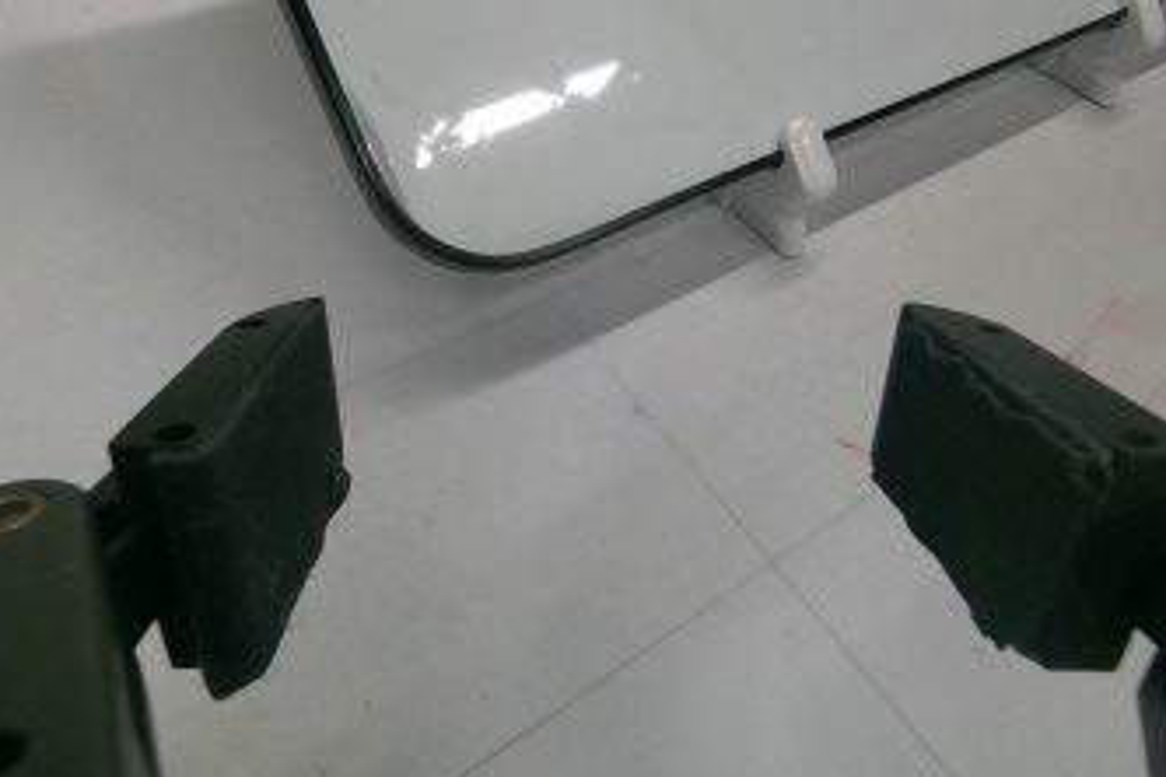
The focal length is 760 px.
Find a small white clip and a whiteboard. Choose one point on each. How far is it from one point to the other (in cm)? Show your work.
Small white clip: pixel (772, 197), depth ≈ 22.1 cm
Whiteboard: pixel (540, 117), depth ≈ 17.8 cm
Offset in the image plane ≈ 6.6 cm
Depth offset = 22.1 - 17.8 = 4.3 cm
Straight-line distance = sqrt(offset in the image plane^2 + depth offset^2) = sqrt(6.6^2 + 4.3^2) = 7.9 cm
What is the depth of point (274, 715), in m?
0.15
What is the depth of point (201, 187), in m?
0.23
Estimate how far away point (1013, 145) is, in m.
0.28
